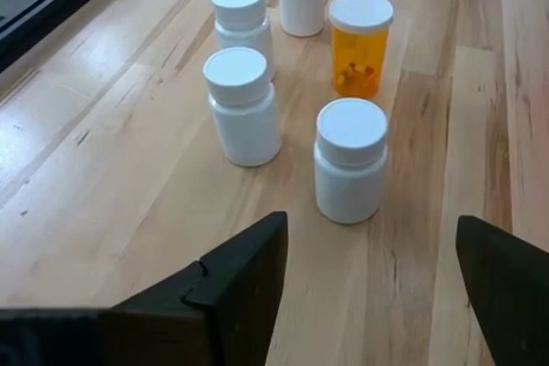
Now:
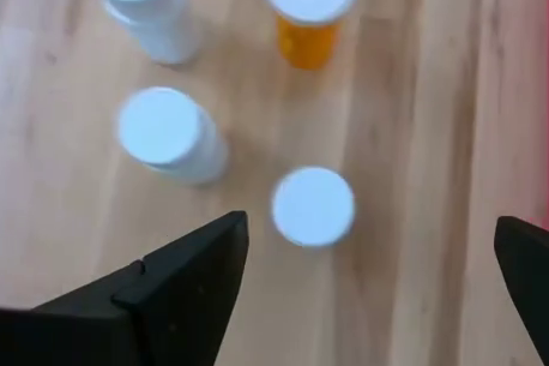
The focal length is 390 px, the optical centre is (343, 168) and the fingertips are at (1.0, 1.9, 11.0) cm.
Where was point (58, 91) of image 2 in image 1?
[156, 100]
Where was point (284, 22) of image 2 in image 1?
[339, 33]
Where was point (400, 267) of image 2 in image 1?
[439, 258]
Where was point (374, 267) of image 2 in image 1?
[412, 258]
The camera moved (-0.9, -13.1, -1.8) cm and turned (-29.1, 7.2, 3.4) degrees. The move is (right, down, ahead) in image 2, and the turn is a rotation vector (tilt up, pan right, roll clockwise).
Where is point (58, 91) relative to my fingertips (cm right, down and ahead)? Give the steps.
Same point in image 1: (156, 100)
Lens distortion: small
With the camera's turn undone = (156, 100) rotated by (29.1, -7.2, -3.4) degrees = (15, -147)
Disparity in y = -147 - 91 = -238 px
Pixels from centre = -147 - 168 = -315 px
Depth = (focal length * move down - pixels from centre * move ahead) / disparity = (390 * (-13.1) - (-315) * (-1.8)) / (-238) = (-5109 - 567) / (-238) = -5676 / (-238) = 23.8 cm
Right of the camera ≈ -17.7 cm
Down from the camera ≈ -4.8 cm
From the fingertips = (right, down, depth) - fingertips = (-17.7, -4.8, 23.8) - (1.0, 1.9, 11.0) = (-18.7, -6.7, 12.8) cm
Is that point where the fingertips would close? no
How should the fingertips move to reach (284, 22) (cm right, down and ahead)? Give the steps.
Same point in image 1: (339, 33)
Lens distortion: small
With the camera's turn undone = (339, 33) rotated by (29.1, -7.2, -3.4) degrees = (257, -270)
Disparity in y = -270 - 22 = -292 px
Pixels from centre = -270 - 168 = -438 px
Depth = (focal length * move down - pixels from centre * move ahead) / disparity = (390 * (-13.1) - (-438) * (-1.8)) / (-292) = (-5109 - 788.4) / (-292) = -5897.4 / (-292) = 20.2 cm
Right of the camera = (x - centre x) * depth / focal length = (284 - 343) * 20.2 / 390 = -3.1 cm
Down from the camera = (y - centre y) * depth / focal length = (22 - 168) * 20.2 / 390 = -7.6 cm
From the fingertips = (right, down, depth) - fingertips = (-3.1, -7.6, 20.2) - (1.0, 1.9, 11.0) = (-4.1, -9.5, 9.2) cm
Is that point where the fingertips would close? no
